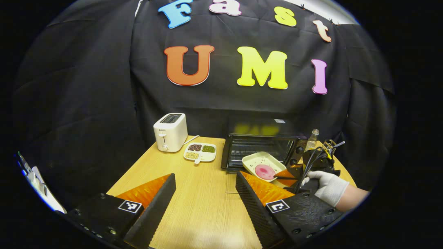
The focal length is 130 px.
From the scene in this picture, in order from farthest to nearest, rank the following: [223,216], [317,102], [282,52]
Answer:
[317,102] → [282,52] → [223,216]

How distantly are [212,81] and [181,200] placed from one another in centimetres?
67.9

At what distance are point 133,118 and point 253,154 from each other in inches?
28.94

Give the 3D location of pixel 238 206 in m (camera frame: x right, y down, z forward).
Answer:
(0.063, 0.295, 0.337)

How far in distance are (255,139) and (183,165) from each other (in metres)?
0.317

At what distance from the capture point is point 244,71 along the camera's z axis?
2.308 feet

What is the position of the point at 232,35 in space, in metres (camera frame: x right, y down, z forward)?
(0.082, -0.600, 0.610)

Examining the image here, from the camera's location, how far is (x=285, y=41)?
62.0 cm

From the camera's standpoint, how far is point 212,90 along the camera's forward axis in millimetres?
734

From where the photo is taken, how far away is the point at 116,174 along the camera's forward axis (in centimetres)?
59.7

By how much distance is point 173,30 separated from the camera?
0.563 metres

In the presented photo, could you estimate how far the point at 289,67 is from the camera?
69.2cm

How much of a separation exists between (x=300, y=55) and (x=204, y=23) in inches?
26.66

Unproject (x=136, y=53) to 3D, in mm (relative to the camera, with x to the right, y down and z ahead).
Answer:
(-520, -508, 573)

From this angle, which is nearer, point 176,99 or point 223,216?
point 223,216

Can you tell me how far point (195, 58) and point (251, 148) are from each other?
630 millimetres

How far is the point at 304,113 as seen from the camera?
0.783m

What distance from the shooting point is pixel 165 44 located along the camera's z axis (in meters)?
0.595

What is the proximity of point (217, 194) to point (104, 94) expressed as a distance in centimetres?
75.7

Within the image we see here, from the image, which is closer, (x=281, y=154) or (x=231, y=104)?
(x=281, y=154)

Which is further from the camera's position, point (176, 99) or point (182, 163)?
point (176, 99)

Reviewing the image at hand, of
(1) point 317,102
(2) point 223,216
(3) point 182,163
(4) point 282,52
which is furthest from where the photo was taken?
(1) point 317,102

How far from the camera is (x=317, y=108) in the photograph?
76.7 centimetres
